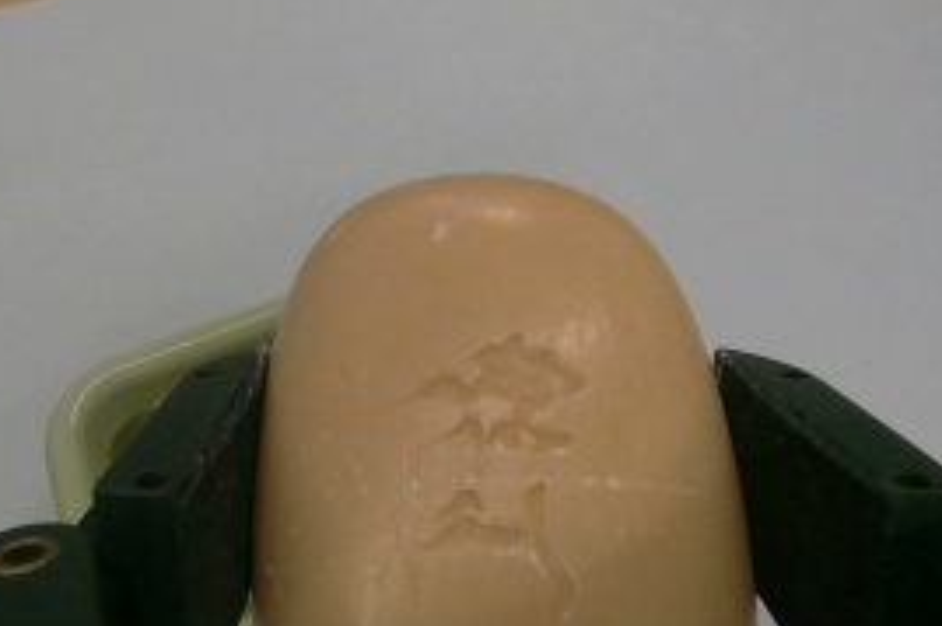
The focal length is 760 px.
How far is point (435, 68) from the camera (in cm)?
27.6
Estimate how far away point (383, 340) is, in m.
0.084
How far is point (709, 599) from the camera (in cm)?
7.6
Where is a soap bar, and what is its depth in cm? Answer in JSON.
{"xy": [506, 589], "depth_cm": 7.1}
